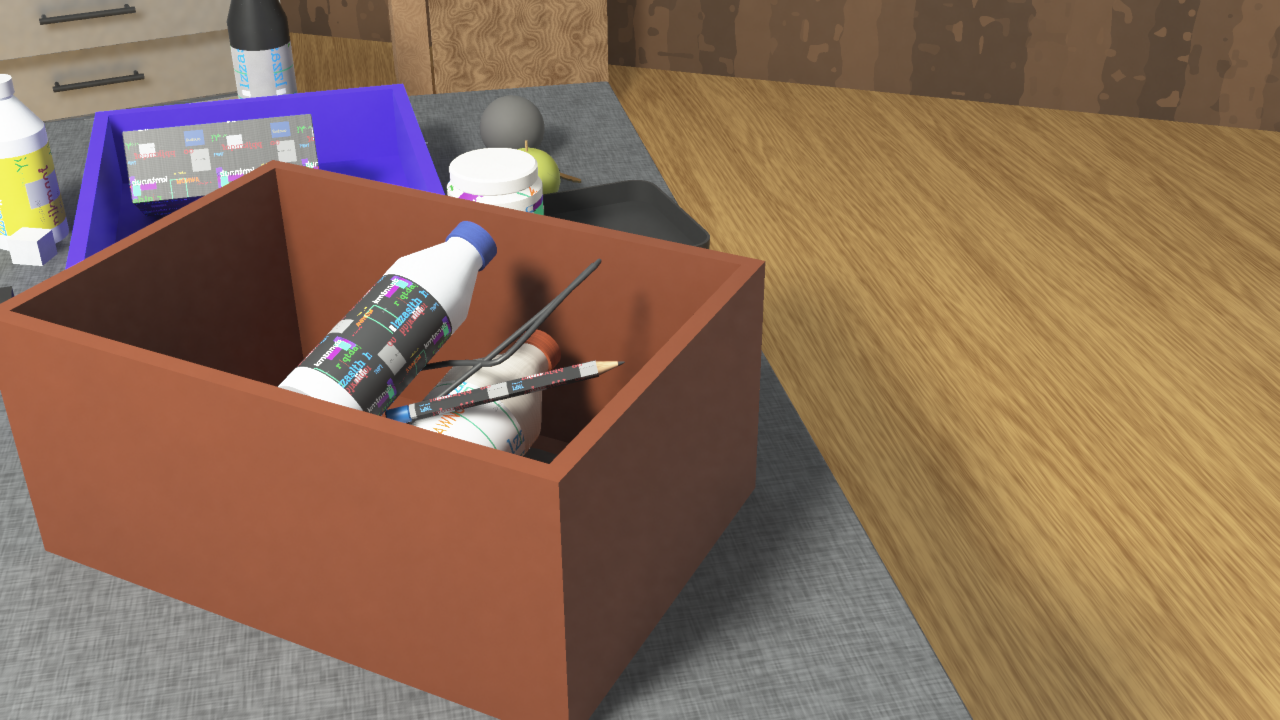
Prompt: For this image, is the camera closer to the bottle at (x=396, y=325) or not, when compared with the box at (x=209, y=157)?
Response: Yep.

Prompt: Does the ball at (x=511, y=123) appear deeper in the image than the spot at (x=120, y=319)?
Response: Yep.

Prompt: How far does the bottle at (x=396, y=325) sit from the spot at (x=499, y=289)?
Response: 15.5 centimetres.

